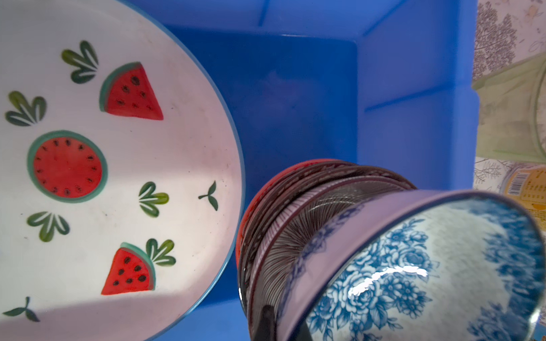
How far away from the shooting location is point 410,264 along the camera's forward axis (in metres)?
0.12

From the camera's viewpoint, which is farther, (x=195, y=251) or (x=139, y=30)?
(x=195, y=251)

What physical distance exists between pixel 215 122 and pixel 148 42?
54 millimetres

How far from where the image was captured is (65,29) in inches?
5.38

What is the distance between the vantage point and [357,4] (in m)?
0.16

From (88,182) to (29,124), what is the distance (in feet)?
0.14

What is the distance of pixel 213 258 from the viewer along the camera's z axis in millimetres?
155

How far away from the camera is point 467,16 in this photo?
0.13 meters

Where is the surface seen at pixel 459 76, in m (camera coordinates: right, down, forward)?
(0.107, -0.050, 0.129)

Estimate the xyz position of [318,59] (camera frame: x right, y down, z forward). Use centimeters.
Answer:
(4.1, -9.1, 20.6)

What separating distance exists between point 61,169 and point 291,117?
0.532 ft

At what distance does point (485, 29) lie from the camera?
0.25 m

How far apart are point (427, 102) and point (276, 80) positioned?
0.377 feet

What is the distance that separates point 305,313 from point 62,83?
0.575 feet

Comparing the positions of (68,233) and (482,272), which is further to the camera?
(68,233)

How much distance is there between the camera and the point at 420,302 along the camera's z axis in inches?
4.73

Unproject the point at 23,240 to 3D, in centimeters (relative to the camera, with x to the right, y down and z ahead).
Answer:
(-15.2, 4.0, 14.1)

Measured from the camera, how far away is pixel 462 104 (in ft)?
0.43

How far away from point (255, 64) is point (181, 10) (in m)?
0.06

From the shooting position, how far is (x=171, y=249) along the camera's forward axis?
15.6 cm

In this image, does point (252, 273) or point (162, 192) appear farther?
point (162, 192)
